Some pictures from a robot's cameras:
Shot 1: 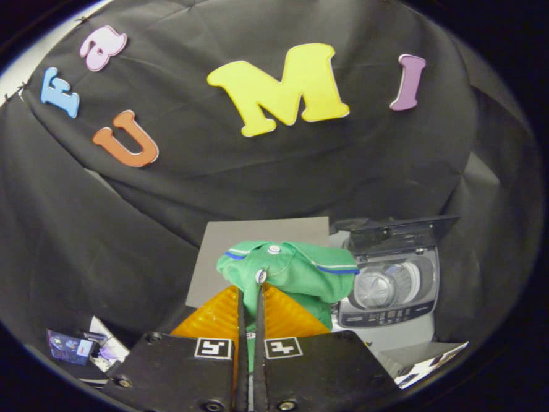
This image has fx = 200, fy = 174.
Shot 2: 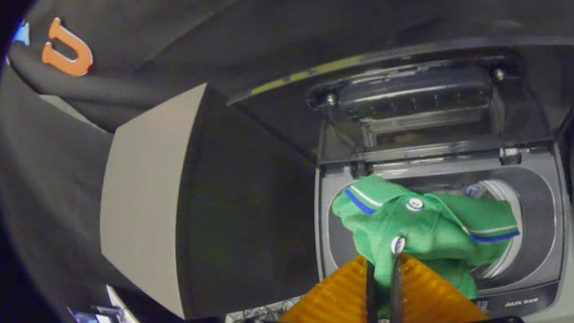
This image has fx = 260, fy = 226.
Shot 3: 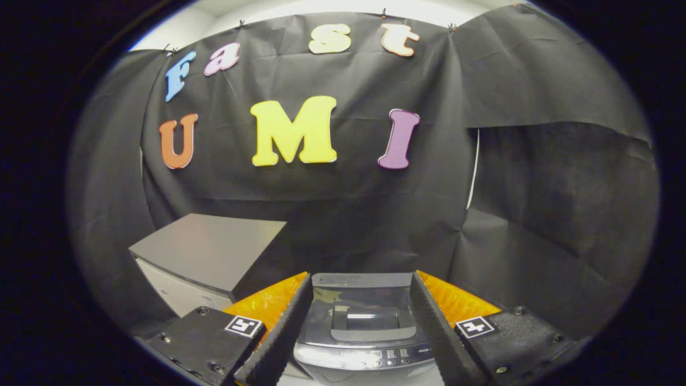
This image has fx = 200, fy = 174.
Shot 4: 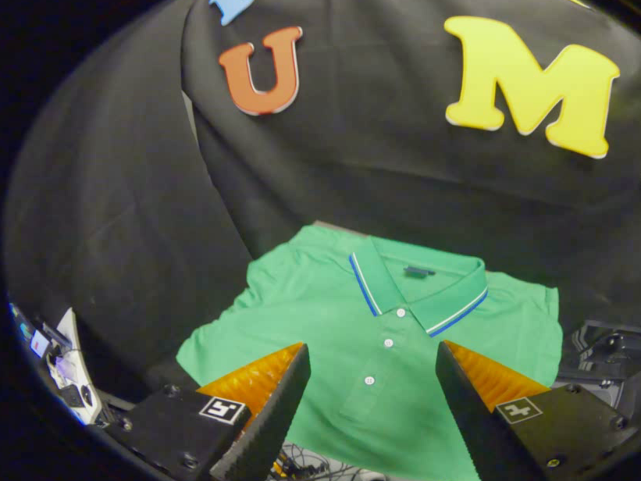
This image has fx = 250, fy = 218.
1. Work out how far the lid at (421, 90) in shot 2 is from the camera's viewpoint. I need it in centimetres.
18.6 centimeters
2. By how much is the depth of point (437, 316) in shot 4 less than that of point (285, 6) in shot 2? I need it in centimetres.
29.5 centimeters
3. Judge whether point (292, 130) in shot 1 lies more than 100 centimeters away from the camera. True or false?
false
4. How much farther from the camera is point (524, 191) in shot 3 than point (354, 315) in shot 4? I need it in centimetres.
28.0 centimeters
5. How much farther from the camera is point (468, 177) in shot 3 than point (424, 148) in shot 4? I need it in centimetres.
19.5 centimeters
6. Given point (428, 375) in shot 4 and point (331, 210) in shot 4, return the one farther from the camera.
point (331, 210) in shot 4
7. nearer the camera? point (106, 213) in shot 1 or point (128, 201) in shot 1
point (106, 213) in shot 1
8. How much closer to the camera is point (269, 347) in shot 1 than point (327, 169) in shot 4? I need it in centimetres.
70.6 centimeters
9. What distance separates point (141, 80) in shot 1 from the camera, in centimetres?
38.7 centimeters
